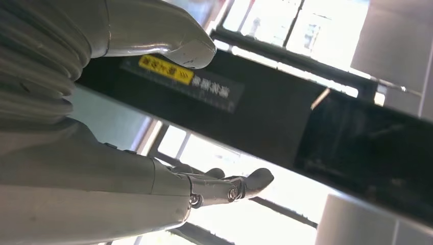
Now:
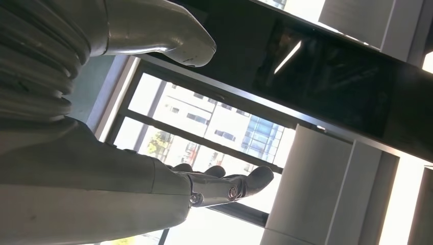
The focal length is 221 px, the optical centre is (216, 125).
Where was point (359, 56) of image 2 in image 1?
[422, 129]
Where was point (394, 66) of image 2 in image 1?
out of view
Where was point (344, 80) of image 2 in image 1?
[405, 157]
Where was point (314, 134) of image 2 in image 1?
hidden
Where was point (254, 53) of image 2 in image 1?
[295, 125]
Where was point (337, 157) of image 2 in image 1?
[383, 213]
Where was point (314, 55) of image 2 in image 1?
[365, 127]
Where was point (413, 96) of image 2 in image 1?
out of view
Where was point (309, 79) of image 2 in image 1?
[361, 155]
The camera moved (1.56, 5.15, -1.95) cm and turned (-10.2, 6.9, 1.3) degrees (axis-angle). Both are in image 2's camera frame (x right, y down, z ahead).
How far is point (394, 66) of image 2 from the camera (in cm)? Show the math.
Match in image 1: out of view, so can't triangulate
Depth by eye: about 33.2 cm
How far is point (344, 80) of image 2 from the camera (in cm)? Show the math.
Match in image 1: (405, 157)
Lens distortion: small
With the camera's turn undone = (405, 157) rotated by (10.2, -6.9, -1.3) degrees = (362, 113)
Shift in y = 113 - 80 = 33 px
Pixels from centre = 113 - 125 = -12 px
Depth = (focal length * move down - pixels from centre * move ahead) / shift = (221 * 5.15 - (-12) * (-1.95)) / 33 = (1138.15 - 23.4) / 33 = 1114.75 / 33 = 33.8 cm
